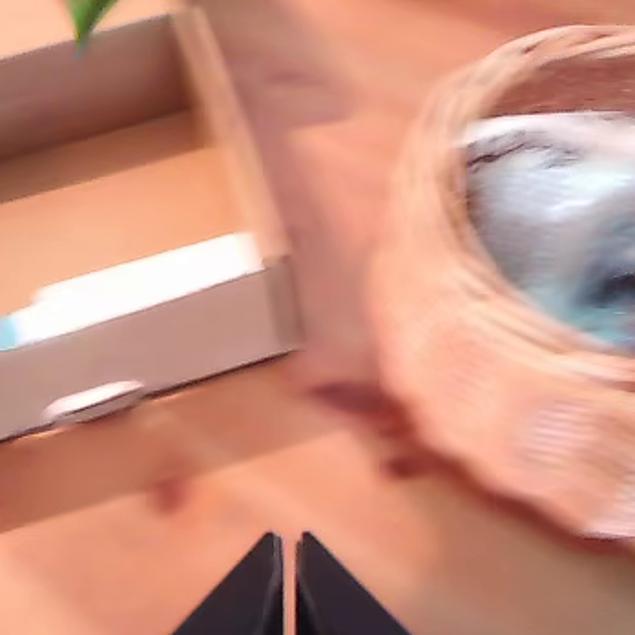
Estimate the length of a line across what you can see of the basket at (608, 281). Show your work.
Actual size ≈ 20.0 cm
Edges: (608, 26), (608, 537)
Apparent size = 537 − 26 = 511 px
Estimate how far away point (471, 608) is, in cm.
33.1
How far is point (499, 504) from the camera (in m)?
0.35
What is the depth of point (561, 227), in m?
0.30
